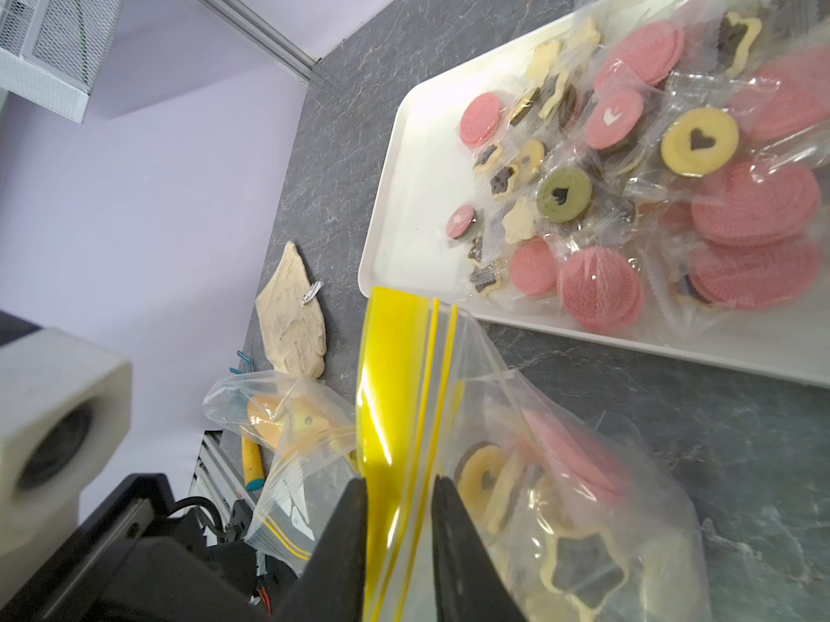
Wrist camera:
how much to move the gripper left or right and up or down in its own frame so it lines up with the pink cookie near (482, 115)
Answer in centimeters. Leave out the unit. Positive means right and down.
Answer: +7.6, -8.8
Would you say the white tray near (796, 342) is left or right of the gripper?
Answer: right
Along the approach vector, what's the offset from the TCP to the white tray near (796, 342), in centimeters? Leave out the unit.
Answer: 7.5
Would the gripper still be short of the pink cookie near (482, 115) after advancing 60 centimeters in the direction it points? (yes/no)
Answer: no
